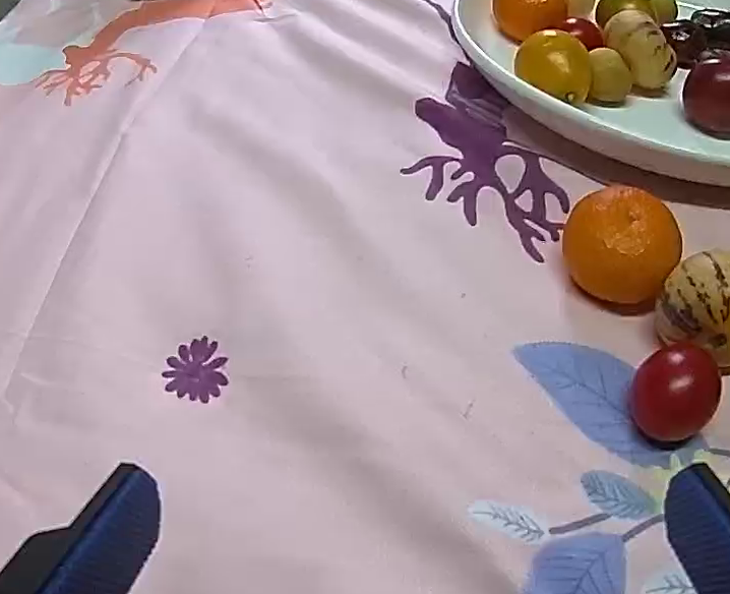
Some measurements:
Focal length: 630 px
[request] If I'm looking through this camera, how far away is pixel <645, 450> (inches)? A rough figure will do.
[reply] 7
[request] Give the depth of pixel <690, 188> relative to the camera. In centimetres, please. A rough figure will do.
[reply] 26
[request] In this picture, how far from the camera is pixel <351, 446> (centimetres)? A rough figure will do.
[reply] 19
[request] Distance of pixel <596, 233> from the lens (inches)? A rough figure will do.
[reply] 8
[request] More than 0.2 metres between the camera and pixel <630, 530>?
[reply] No.
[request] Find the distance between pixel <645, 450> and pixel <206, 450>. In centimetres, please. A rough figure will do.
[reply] 14
